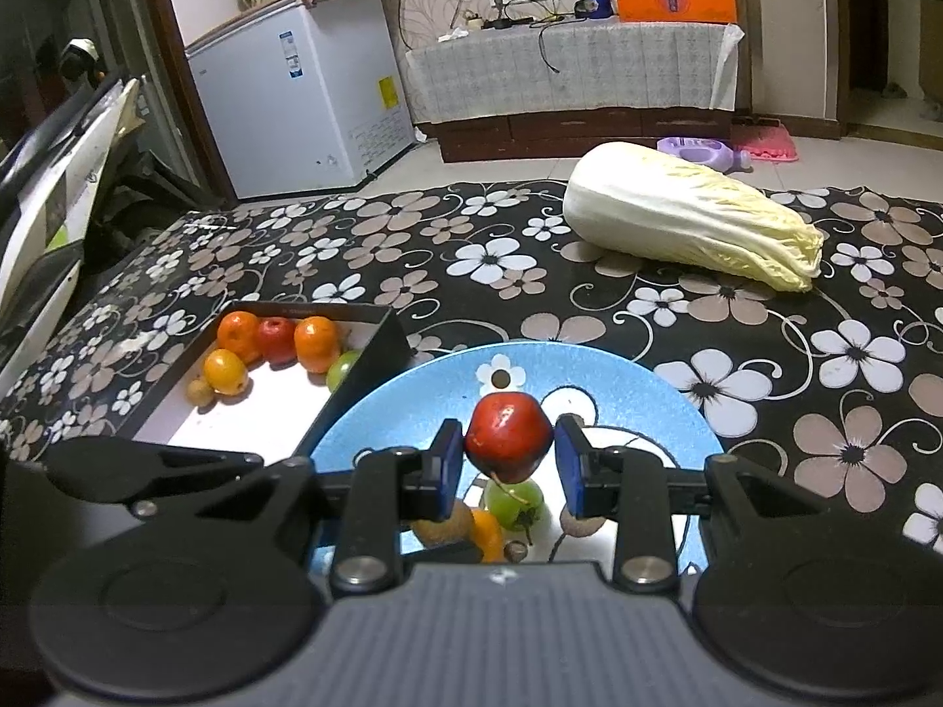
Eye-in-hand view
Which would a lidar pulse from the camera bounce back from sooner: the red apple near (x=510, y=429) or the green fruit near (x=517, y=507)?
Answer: The red apple.
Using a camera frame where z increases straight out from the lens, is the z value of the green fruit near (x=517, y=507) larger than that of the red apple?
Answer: Yes.
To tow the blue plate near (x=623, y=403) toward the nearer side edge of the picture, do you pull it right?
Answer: Yes.
